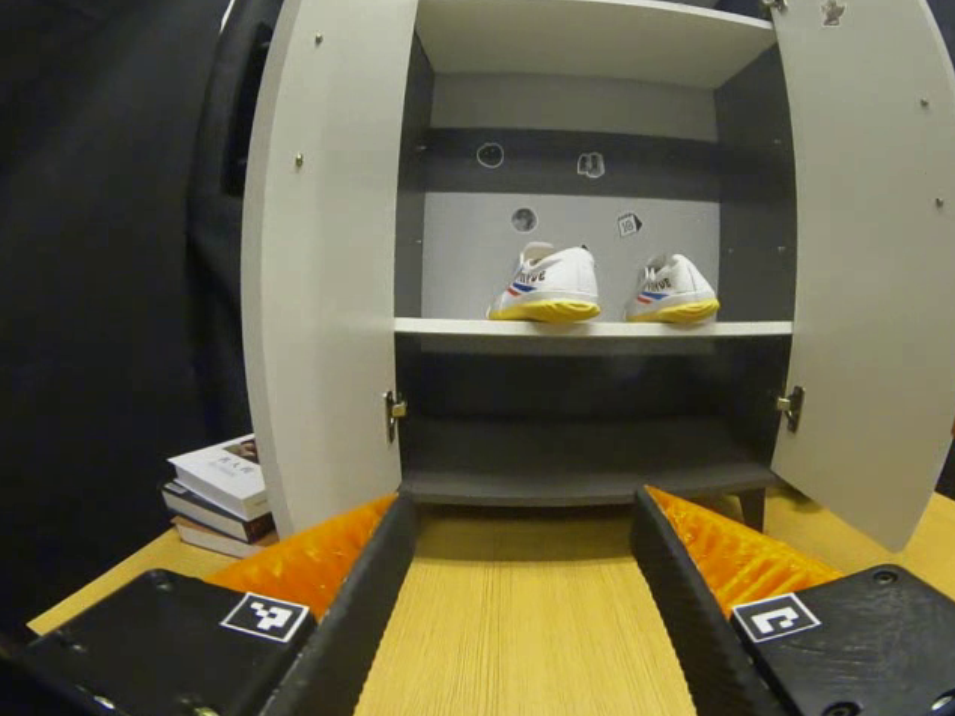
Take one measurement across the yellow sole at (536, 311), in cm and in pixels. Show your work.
Physical span: about 12.0 cm
Edge pixels: (494, 311), (600, 311)
Span in pixels = 600 - 494 = 106 px
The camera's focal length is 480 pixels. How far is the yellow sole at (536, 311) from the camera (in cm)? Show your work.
Distance from the camera = focal length * physical span / span in pixels = 480 * 12.0 / 106 = 54.3 cm
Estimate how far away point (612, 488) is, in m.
0.513
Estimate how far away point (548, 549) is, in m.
0.540
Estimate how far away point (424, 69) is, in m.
0.662
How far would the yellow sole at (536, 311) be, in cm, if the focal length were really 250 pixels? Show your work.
Distance from the camera = focal length * physical span / span in pixels = 250 * 12.0 / 106 = 28.3 cm
